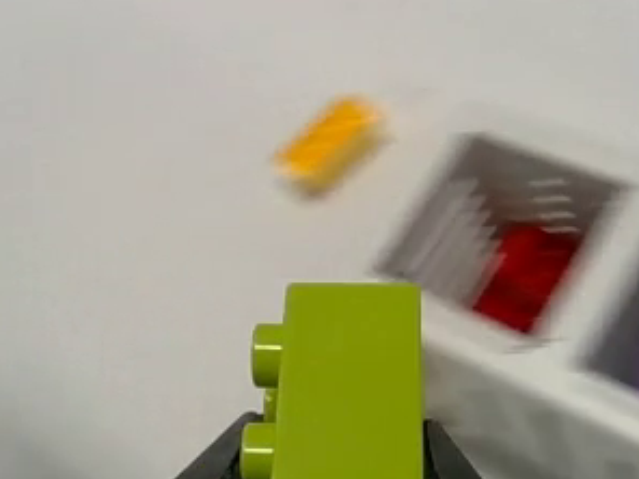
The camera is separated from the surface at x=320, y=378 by 11.8 cm.
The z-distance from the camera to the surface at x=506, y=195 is 36.4 cm.
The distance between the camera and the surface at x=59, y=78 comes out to 68.6 cm.
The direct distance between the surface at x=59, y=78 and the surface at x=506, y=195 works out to 43.9 cm.
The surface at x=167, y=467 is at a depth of 47.6 cm.
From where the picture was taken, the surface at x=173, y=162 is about 59.5 cm away.
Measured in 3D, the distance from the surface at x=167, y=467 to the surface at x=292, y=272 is 13.5 cm.
